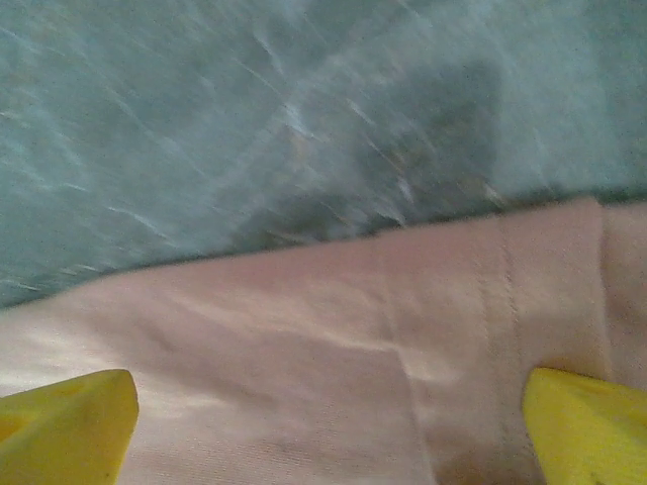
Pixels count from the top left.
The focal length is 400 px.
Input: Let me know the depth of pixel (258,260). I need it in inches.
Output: 4.1 in
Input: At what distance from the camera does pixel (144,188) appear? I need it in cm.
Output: 11.1 cm
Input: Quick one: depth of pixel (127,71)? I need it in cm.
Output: 10.2 cm
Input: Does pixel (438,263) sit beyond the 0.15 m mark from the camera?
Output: nope
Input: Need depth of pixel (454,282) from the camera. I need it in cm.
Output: 9.1 cm
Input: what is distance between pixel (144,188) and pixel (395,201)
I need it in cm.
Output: 7.0 cm
